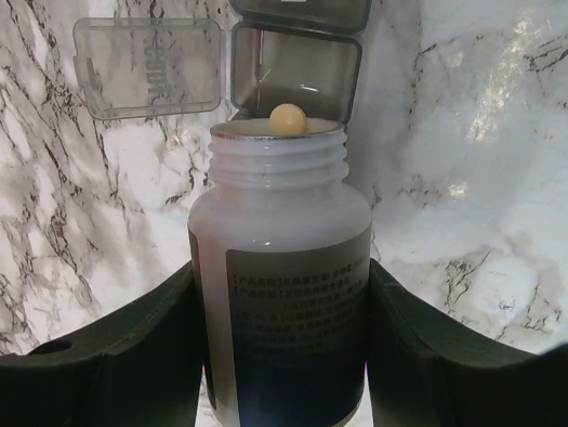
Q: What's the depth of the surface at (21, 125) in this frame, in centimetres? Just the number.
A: 19
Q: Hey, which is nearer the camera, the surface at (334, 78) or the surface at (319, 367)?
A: surface at (319, 367)
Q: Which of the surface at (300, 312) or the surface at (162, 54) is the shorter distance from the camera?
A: surface at (300, 312)
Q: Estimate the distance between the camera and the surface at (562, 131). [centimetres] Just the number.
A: 14
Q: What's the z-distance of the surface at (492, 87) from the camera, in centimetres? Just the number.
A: 13
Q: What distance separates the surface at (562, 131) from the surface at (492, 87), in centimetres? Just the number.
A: 3
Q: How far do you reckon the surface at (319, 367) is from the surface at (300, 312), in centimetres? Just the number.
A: 2
